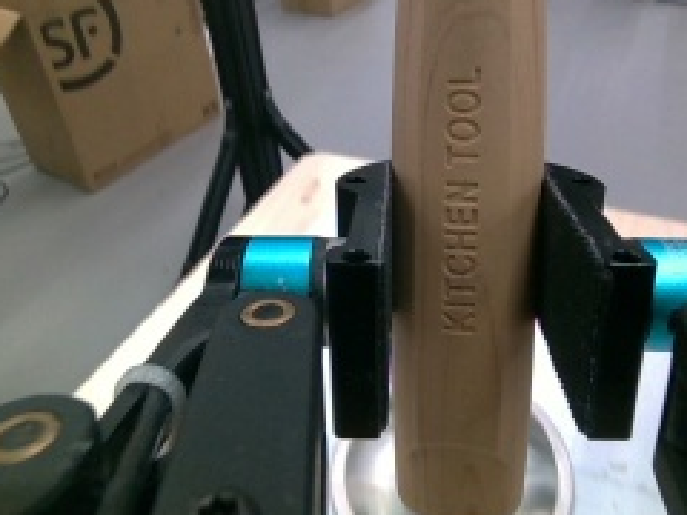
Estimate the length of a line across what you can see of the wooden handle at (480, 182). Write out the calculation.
True size ≈ 1.9 cm
Opposite edges: (397, 180), (540, 184)
Size in pixels = √((540 − 397)² + (184 − 180)²) = 143 px
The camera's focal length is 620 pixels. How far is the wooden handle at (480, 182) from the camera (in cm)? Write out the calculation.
Distance from the camera = focal length × true size / size in pixels = 620 × 1.9 / 143 = 8.2 cm
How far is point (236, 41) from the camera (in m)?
1.327
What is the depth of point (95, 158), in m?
1.674
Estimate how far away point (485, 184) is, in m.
0.082
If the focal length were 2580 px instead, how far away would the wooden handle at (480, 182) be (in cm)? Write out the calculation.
Distance from the camera = focal length × true size / size in pixels = 2580 × 1.9 / 143 = 34.3 cm
